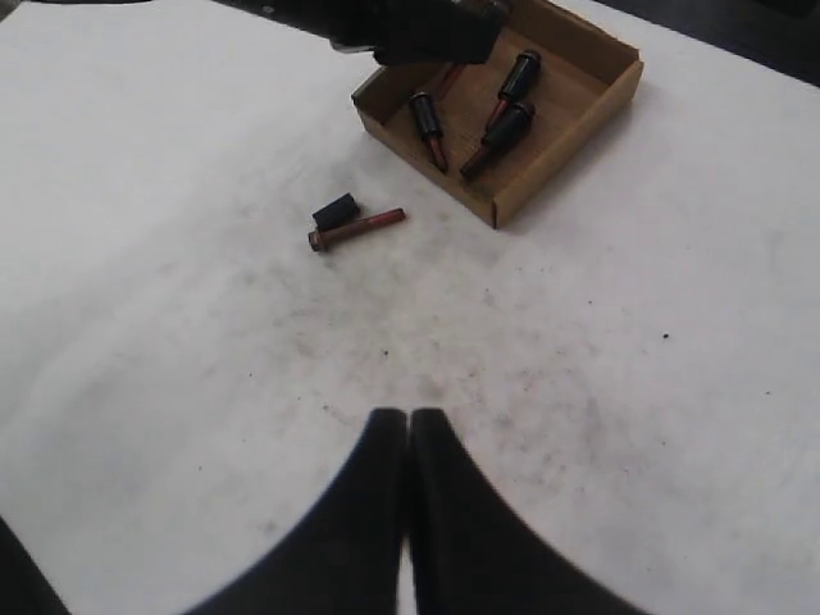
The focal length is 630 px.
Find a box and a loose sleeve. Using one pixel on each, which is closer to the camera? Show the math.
Box: at (572, 135), depth ≈ 42.5 cm
Loose sleeve: at (335, 209), depth ≈ 47.0 cm
Compare the depths: 42.5 < 47.0
Answer: box
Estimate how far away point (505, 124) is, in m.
0.47
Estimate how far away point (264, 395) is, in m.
0.44
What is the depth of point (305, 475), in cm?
41.0
